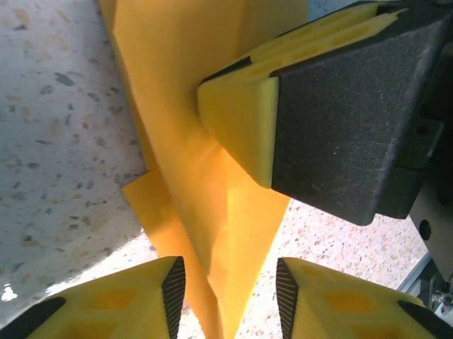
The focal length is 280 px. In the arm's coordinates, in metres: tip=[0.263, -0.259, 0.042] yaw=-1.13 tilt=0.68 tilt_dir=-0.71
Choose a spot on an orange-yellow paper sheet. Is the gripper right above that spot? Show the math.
Orange-yellow paper sheet: pixel (202, 211)
Going straight down, the gripper lands at: (189, 238)
Error right in the image ≈ 0.007 m
Error up in the image ≈ 0.010 m
Image right, in the arm's axes = (cos(yaw), sin(yaw)) = (cos(-1.13), sin(-1.13)) = (0.427, -0.904)
Image up, in the arm's axes = (-sin(yaw), cos(yaw)) = (0.904, 0.427)
Move = error right × image right + error up × image up = 0.007 × (0.427, -0.904) + 0.010 × (0.904, 0.427) = (0.012, -0.002) m
Target = tip + move = (0.263, -0.259) + (0.012, -0.002) = (0.275, -0.261) m
Length of the move = √(0.012² + (-0.002)²) = 0.012 m
Lined up (within 0.02 m)? 0.012 < 0.02, so yes
